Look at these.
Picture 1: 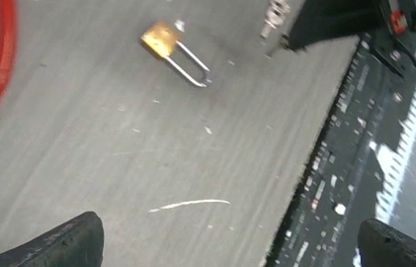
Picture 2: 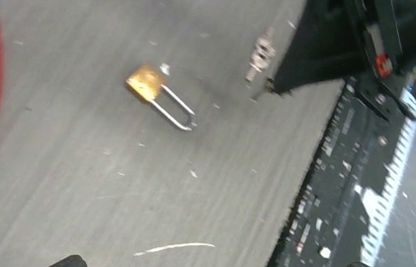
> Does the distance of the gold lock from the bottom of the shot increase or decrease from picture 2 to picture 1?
increase
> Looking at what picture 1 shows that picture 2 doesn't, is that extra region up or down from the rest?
down
